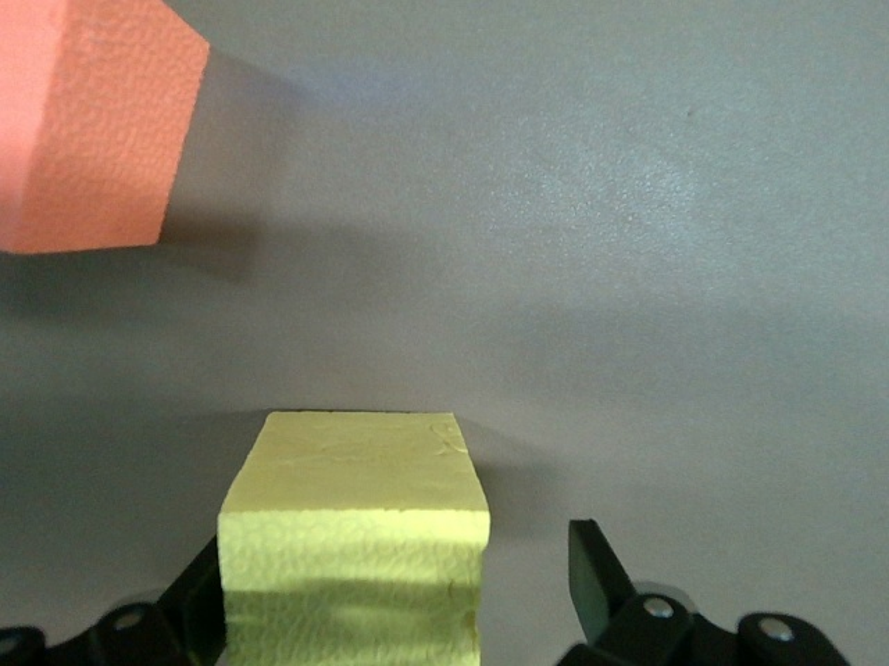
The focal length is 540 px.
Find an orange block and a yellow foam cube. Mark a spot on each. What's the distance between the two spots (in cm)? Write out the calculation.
Orange block: pixel (100, 75), depth ≈ 10.9 cm
Yellow foam cube: pixel (356, 519), depth ≈ 10.9 cm
Offset in the image plane ≈ 10.5 cm
Depth offset = 10.9 − 10.9 = 0.0 cm
Total distance = √(offset in the image plane² + depth offset²) = √(10.5² + 0.0²) = 10.5 cm
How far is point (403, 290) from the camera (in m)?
0.168
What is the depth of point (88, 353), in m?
0.165
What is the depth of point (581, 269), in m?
0.171
